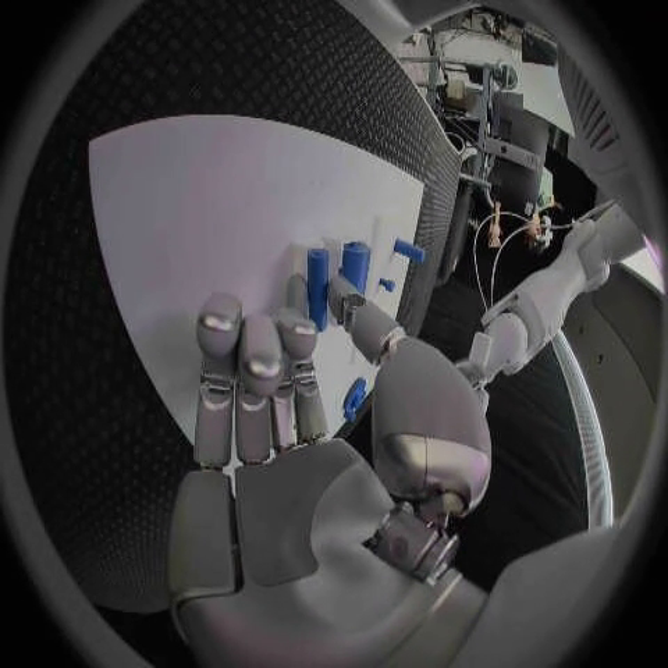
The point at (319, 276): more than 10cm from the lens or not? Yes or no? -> yes
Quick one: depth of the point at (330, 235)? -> approximately 15.3cm
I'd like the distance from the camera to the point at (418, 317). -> approximately 61.4cm
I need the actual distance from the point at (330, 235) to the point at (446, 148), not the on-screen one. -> approximately 40.9cm
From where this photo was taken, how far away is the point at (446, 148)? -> approximately 29.9cm
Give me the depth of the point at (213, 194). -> approximately 7.6cm
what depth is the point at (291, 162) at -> approximately 10.1cm
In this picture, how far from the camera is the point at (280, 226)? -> approximately 11.5cm
